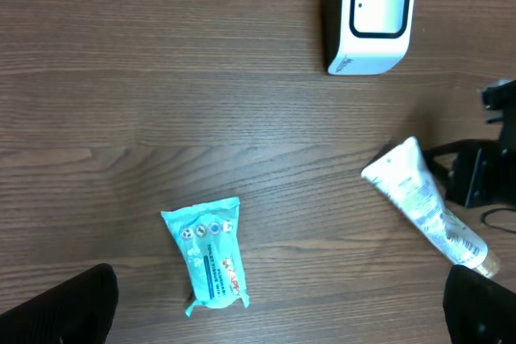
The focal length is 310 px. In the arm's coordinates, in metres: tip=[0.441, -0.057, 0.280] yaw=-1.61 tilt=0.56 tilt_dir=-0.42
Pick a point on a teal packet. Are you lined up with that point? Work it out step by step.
Teal packet: pixel (202, 224)
Going straight down, the gripper lands at: (221, 214)
Offset right in the image ~ -0.021 m
Offset up in the image ~ -0.011 m
Image right, in the arm's axes = (cos(yaw), sin(yaw)) = (cos(-1.61), sin(-1.61)) = (-0.039, -0.999)
Image up, in the arm's axes = (-sin(yaw), cos(yaw)) = (0.999, -0.039)
Move = offset right * image right + offset up * image up = -0.021 * (-0.039, -0.999) + (-0.011) * (0.999, -0.039) = (-0.010, 0.021) m
New position = tip + move = (0.441, -0.057) + (-0.010, 0.021) = (0.431, -0.036) m
Distance to move = sqrt((-0.010)**2 + 0.021**2) = 0.023 m
Lined up (within 0.02 m)? 0.023 >= 0.02, so no
